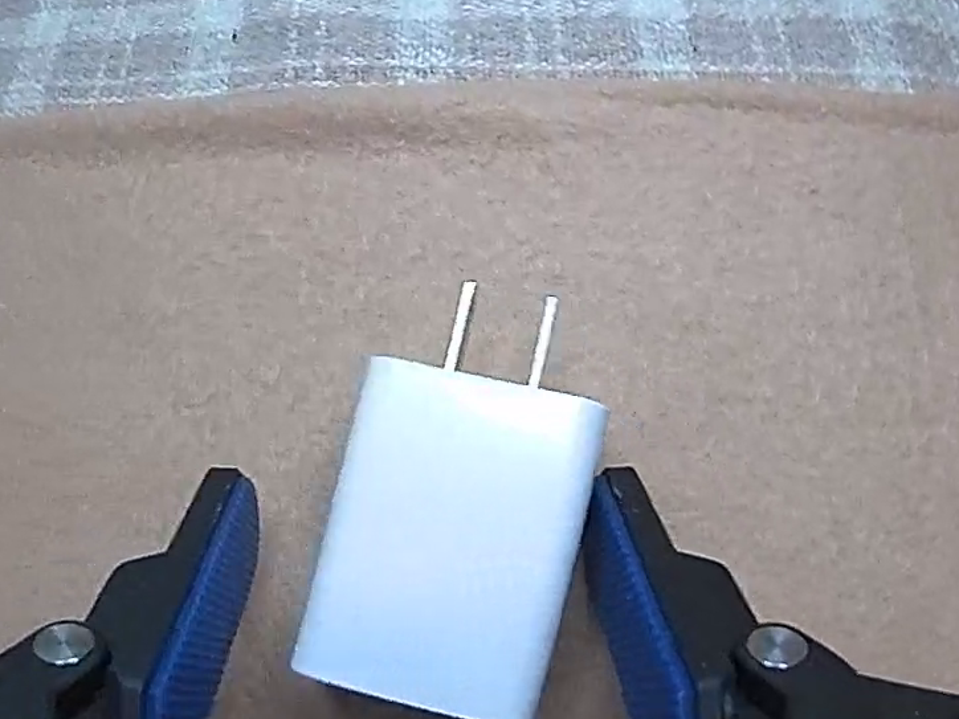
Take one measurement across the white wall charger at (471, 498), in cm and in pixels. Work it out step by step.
Actual size ≈ 3.2 cm
Endpoints: (342, 466), (583, 527)
Apparent size = √((583 - 342)² + (527 - 466)²) = 249 px
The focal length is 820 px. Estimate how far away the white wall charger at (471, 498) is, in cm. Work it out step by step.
Distance = focal length · actual size / apparent size = 820 · 3.2 / 249 = 10.5 cm
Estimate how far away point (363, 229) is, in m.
0.149
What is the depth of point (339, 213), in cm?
15.1
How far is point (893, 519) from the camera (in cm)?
11.6
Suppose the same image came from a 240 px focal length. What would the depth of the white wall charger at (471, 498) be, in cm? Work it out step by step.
Distance = focal length · actual size / apparent size = 240 · 3.2 / 249 = 3.1 cm
